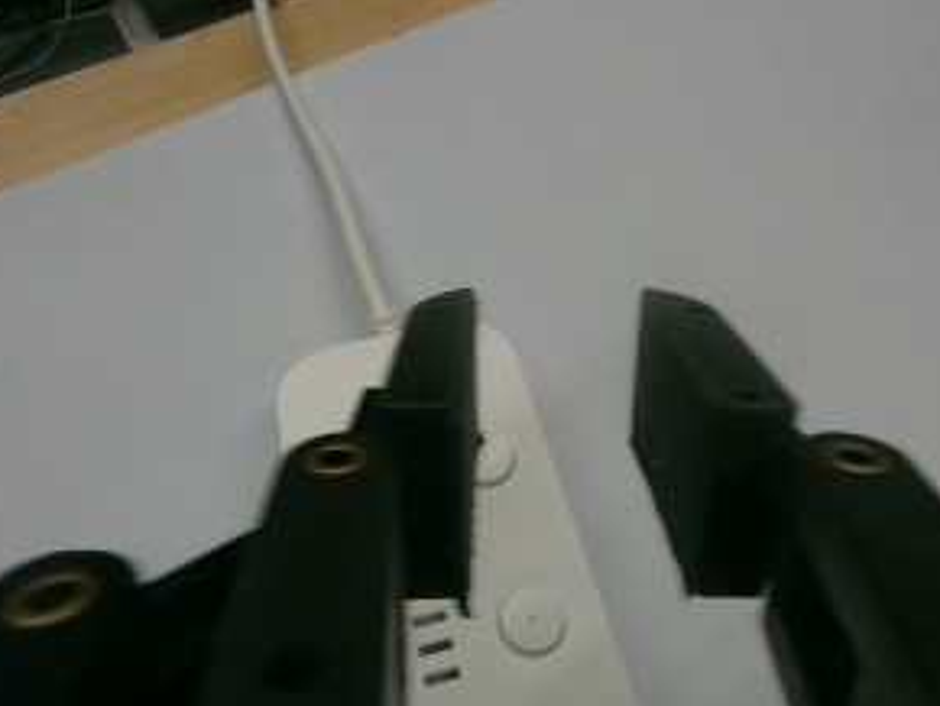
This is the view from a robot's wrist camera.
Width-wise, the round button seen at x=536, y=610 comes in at 1.5 centimetres.
